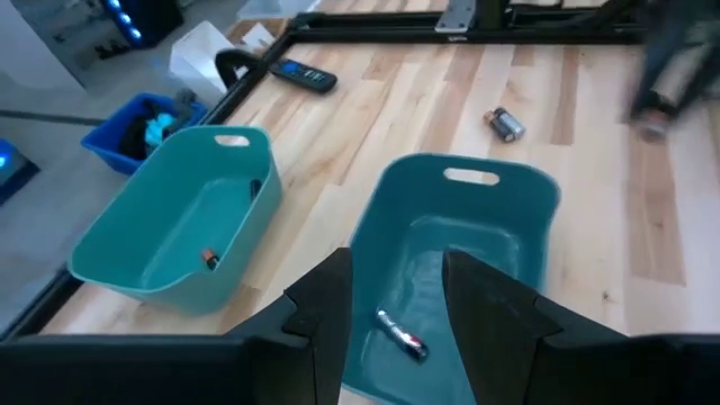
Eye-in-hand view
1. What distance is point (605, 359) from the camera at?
Looks like 4.5 cm.
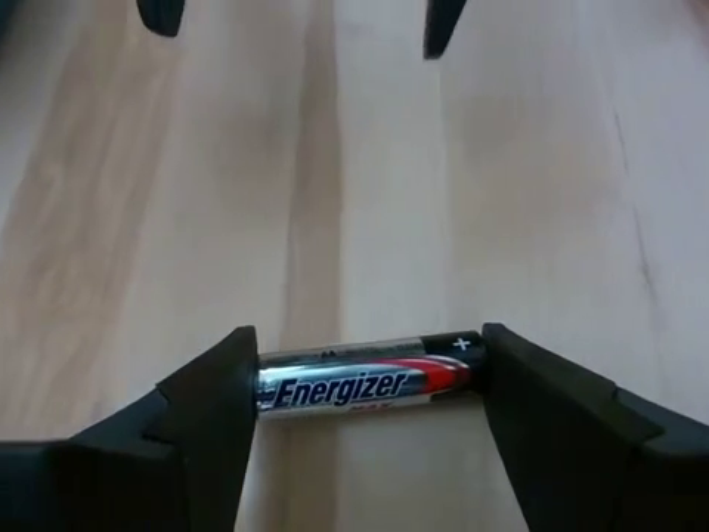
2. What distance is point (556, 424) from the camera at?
Looks like 7.4 cm.
